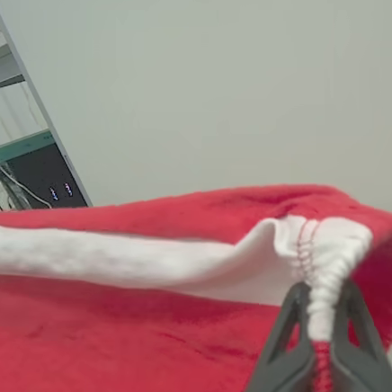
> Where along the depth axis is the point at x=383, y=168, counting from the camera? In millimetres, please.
534 mm
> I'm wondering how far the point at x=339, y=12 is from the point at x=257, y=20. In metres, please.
0.116 m
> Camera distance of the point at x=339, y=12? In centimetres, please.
51.0 cm
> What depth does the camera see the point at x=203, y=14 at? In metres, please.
0.645 m
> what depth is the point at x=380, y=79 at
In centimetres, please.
50.0 cm
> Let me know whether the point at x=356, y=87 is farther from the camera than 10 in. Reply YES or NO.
YES
